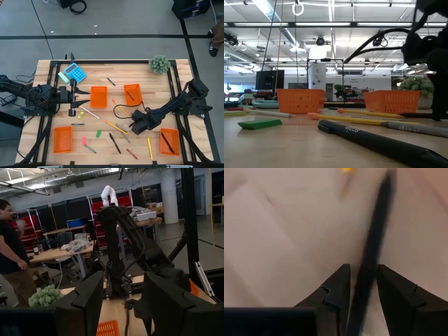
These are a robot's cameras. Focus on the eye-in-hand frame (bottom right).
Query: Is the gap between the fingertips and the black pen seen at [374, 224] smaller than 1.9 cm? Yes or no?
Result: no
